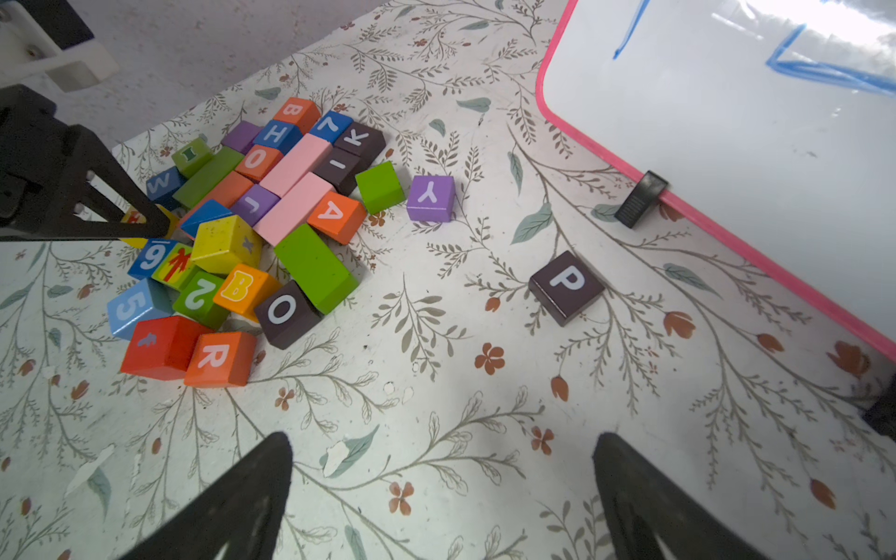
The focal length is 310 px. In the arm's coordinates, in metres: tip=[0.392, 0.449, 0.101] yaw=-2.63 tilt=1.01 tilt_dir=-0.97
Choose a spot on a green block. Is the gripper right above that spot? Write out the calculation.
Green block: at (322, 275)
Spot straight below the gripper: (466, 464)
Gap right in the picture ≈ -0.090 m
Gap up in the picture ≈ 0.101 m
Picture right, in the arm's axes = (cos(yaw), sin(yaw)) = (cos(-2.63), sin(-2.63)) = (-0.872, -0.490)
Picture up, in the arm's axes = (-sin(yaw), cos(yaw)) = (0.490, -0.872)
Move = gap right × picture right + gap up × picture up = -0.090 × (-0.872, -0.490) + 0.101 × (0.490, -0.872) = (0.128, -0.044) m
New position = tip + move = (0.392, 0.449) + (0.128, -0.044) = (0.520, 0.405) m
Length of the move = √(0.128² + (-0.044)²) = 0.135 m
Lined up (within 0.02 m)? 0.135 ≥ 0.02, so no
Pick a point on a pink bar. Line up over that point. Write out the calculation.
Pink bar: at (312, 148)
Spot straight below the gripper: (466, 464)
Gap right in the picture ≈ -0.120 m
Gap up in the picture ≈ 0.214 m
Picture right, in the arm's axes = (cos(yaw), sin(yaw)) = (cos(-2.63), sin(-2.63)) = (-0.872, -0.490)
Picture up, in the arm's axes = (-sin(yaw), cos(yaw)) = (0.490, -0.872)
Move = gap right × picture right + gap up × picture up = -0.120 × (-0.872, -0.490) + 0.214 × (0.490, -0.872) = (0.209, -0.128) m
New position = tip + move = (0.392, 0.449) + (0.209, -0.128) = (0.601, 0.321) m
Length of the move = √(0.209² + (-0.128)²) = 0.245 m
Lined up to begin with (within 0.02 m)? 0.245 ≥ 0.02, so no
